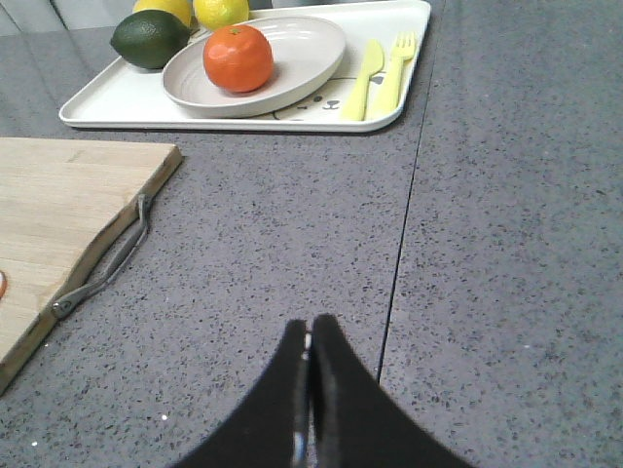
Between point <495, 376> and point <22, 300>, the more distant from the lens is point <22, 300>.
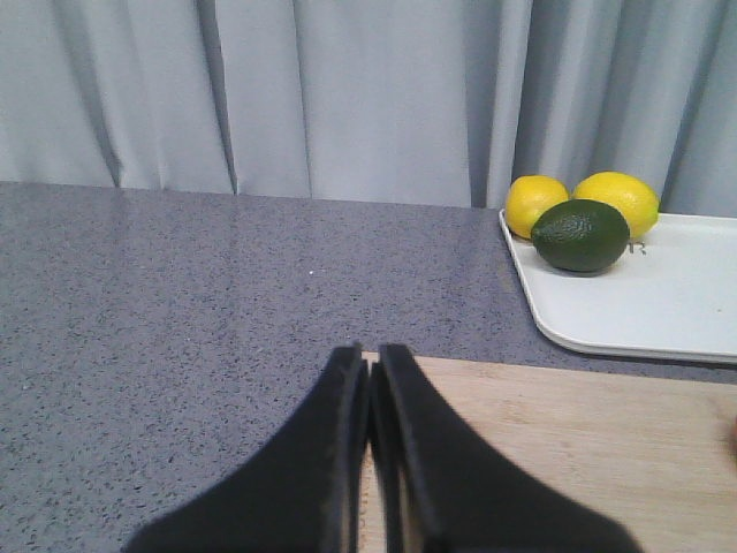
Between point <489, 290> and point <302, 368>, the more distant from the lens is point <489, 290>.
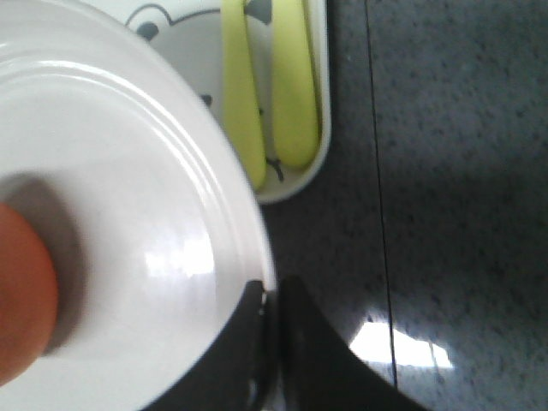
Between point <223, 214> and point <377, 14>, the more distant from the lens is point <377, 14>.
